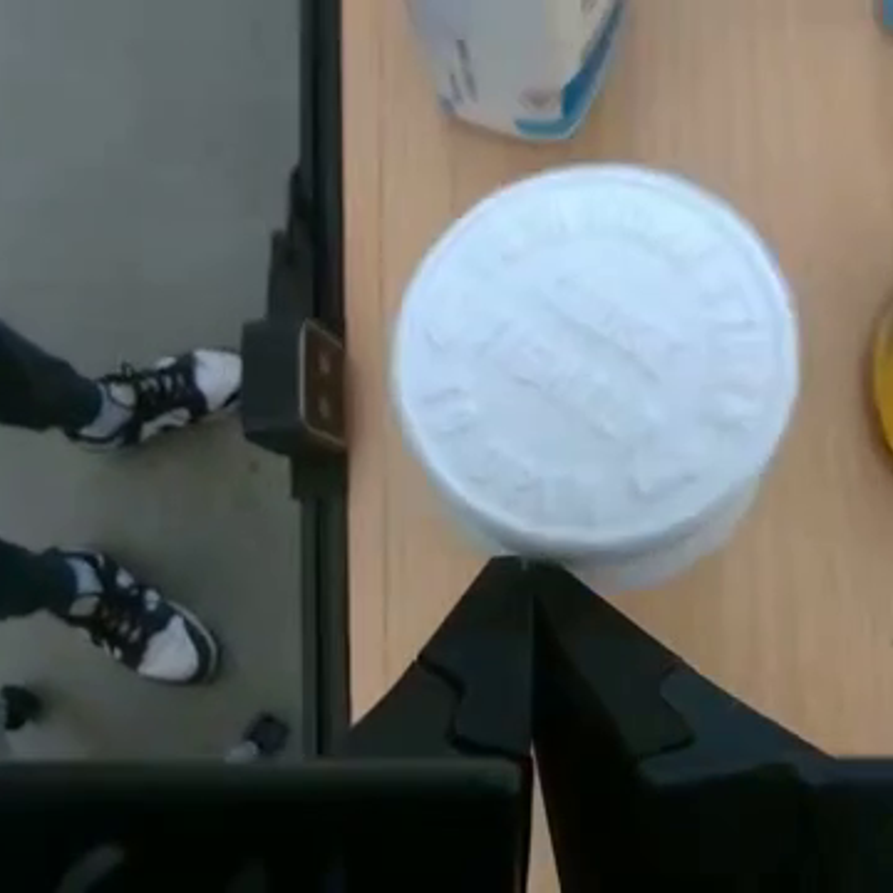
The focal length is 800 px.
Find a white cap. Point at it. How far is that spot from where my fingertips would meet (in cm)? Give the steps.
Where the fingertips would meet: at (533, 589), depth ≈ 10.9 cm
White cap: at (596, 363), depth ≈ 8.5 cm
Ahead = object depth − fingertip depth = 8.5 − 10.9 = -2.4 cm
Right of the fingertips ≈ 0.4 cm
Down from the fingertips ≈ -2.8 cm
Straight-line distance = √(ahead² + right² + down²) = √((-2.4)² + 0.4² + (-2.8)²) = 3.7 cm
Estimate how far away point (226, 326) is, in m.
1.19
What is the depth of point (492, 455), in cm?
8.6
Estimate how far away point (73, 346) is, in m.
1.22
